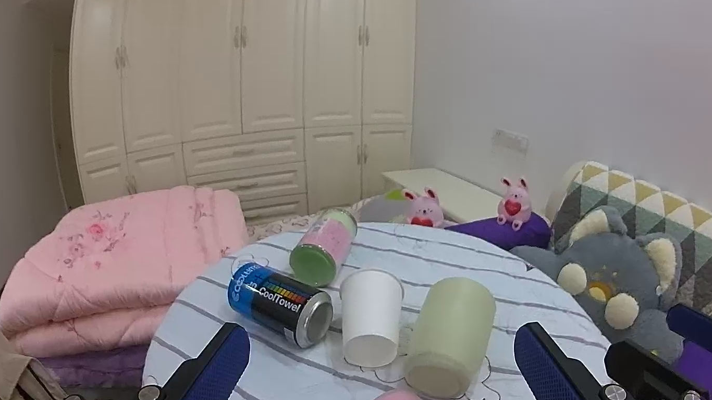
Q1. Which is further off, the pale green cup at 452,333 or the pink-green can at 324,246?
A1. It's the pink-green can.

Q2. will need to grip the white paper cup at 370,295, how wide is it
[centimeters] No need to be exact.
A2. Probably around 6 cm.

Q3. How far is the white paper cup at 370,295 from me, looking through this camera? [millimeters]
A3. Estimated at 318 mm.

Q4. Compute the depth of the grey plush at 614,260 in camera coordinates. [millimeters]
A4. 682 mm, roughly.

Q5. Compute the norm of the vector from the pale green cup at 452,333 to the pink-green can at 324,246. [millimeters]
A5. That's roughly 211 mm.

